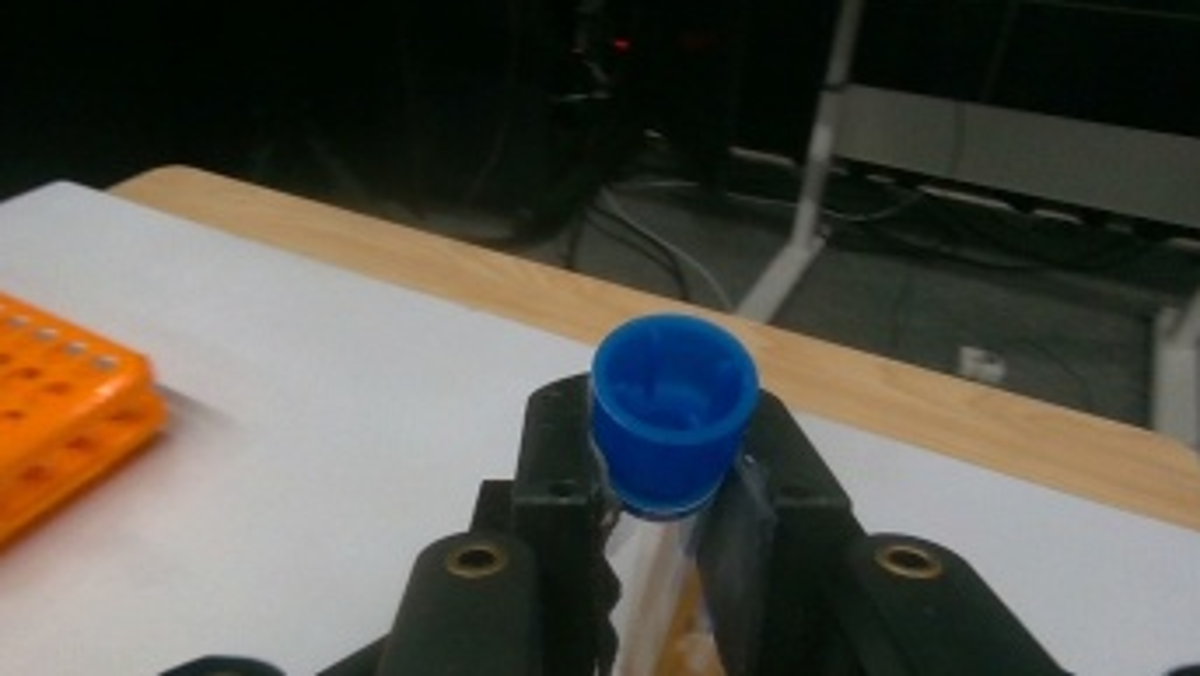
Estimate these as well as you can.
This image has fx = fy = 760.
Looking at the picture, what's the actual width of the blue cap near [673, 380]?
The estimated width of the blue cap near [673, 380] is 17mm.
